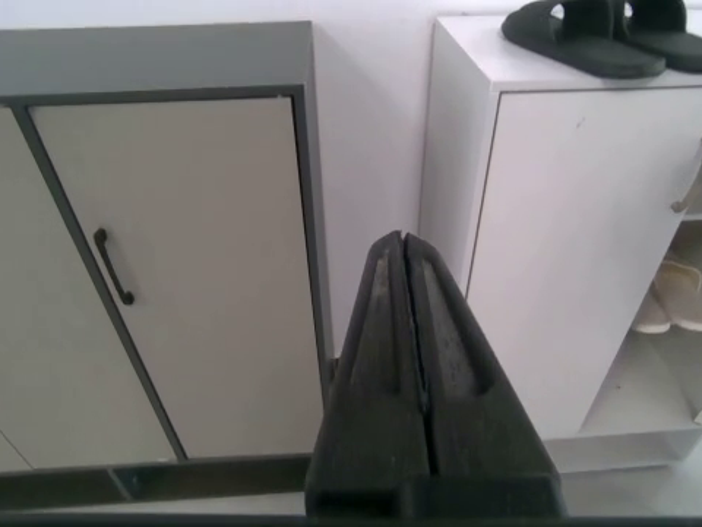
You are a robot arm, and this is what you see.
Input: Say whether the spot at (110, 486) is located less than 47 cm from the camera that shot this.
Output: Nope
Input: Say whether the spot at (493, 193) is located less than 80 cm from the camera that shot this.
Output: Yep
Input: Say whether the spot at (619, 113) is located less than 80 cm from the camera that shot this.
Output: Yep
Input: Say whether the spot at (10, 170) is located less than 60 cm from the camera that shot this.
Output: Yep
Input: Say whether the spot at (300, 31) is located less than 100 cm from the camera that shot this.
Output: Yep
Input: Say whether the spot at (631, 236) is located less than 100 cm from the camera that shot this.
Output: Yep
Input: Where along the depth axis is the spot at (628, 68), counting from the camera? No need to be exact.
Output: About 43 cm from the camera.
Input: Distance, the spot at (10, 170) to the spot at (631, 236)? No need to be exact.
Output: That's roughly 68 cm.
